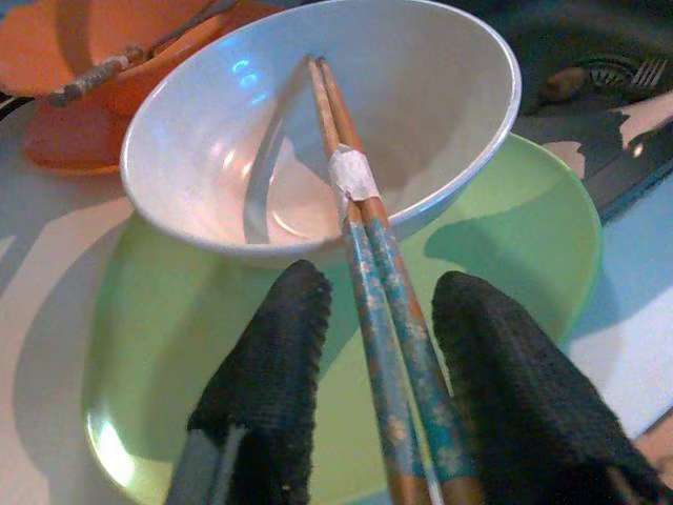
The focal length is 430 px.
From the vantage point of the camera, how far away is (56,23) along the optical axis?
1.070ft

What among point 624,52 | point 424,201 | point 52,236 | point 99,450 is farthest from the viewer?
point 624,52

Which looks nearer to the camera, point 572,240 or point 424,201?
point 424,201

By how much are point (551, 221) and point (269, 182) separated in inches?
5.12

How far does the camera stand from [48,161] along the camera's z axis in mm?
279

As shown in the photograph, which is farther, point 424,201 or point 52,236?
point 52,236

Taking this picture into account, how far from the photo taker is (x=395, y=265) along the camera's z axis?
101 mm

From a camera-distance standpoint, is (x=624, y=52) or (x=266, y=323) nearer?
(x=266, y=323)

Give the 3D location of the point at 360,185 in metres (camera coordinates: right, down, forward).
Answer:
(0.006, -0.022, 0.126)

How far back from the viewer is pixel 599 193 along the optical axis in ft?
0.670

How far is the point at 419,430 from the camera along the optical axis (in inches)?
2.81

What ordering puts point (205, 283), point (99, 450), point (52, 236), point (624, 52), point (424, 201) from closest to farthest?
1. point (424, 201)
2. point (99, 450)
3. point (205, 283)
4. point (52, 236)
5. point (624, 52)

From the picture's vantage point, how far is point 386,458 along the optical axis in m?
0.068

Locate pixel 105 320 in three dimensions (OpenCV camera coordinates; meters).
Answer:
(-0.113, 0.029, 0.203)

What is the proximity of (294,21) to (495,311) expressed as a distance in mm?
180

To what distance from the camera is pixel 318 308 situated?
3.36 inches

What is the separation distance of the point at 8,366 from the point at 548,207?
272 millimetres

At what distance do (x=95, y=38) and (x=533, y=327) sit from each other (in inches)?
15.64

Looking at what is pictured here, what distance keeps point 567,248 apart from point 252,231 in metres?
0.132

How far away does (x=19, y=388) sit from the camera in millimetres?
206

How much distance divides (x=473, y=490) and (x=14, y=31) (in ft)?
1.348

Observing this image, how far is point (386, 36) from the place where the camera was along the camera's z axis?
19.2 centimetres

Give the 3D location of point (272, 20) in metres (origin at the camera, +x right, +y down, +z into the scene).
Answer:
(-0.032, -0.113, 0.197)
